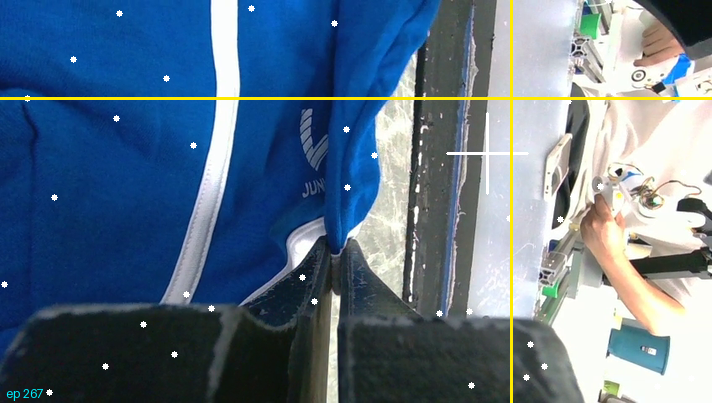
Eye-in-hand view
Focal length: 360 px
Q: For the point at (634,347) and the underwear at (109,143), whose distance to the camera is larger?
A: The point at (634,347)
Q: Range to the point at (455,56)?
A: 273 millimeters
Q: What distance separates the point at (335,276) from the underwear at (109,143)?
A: 77 millimeters
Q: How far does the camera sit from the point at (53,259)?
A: 99 millimeters
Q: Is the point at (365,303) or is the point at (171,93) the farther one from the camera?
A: The point at (171,93)
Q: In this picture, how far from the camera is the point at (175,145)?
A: 119 millimeters
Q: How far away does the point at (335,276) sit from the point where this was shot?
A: 99 millimeters
